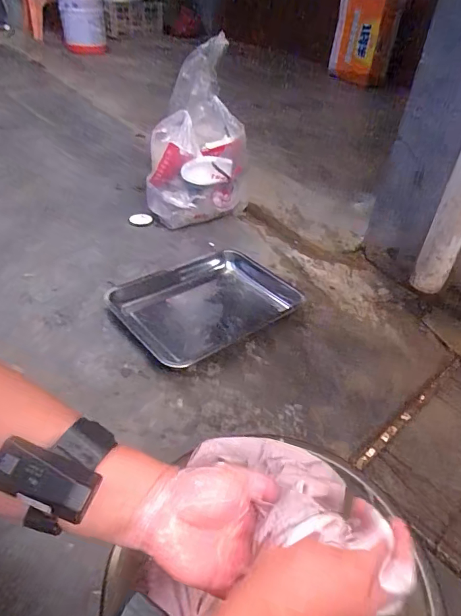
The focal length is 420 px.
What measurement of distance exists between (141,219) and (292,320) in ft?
1.856

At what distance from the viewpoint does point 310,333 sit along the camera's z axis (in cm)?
92.5

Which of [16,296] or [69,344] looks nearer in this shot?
[69,344]

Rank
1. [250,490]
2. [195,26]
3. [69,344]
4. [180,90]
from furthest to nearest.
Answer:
[195,26], [180,90], [69,344], [250,490]

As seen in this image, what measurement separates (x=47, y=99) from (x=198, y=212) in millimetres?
1195

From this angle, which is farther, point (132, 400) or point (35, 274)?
point (35, 274)

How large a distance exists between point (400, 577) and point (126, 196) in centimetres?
122.3

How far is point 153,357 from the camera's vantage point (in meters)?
0.834

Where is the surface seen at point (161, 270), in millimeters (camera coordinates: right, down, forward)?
(-172, -91, 1046)

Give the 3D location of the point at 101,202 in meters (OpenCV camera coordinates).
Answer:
(-0.398, -0.325, 1.310)

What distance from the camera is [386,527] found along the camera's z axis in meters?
0.322

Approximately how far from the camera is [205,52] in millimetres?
984

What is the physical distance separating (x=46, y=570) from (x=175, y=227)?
34.56 inches

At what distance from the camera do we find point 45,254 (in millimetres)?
1068

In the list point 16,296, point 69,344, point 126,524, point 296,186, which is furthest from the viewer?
point 296,186

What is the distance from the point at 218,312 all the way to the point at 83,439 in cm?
64.1

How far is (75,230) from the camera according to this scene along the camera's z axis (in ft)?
3.897

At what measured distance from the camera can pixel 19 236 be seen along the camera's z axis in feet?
3.706

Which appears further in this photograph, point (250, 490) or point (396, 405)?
point (396, 405)

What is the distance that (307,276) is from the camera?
1090mm

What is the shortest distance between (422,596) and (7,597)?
1.563ft

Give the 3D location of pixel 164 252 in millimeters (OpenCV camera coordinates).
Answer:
(-175, -146, 1133)

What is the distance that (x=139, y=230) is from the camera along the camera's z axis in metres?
1.203
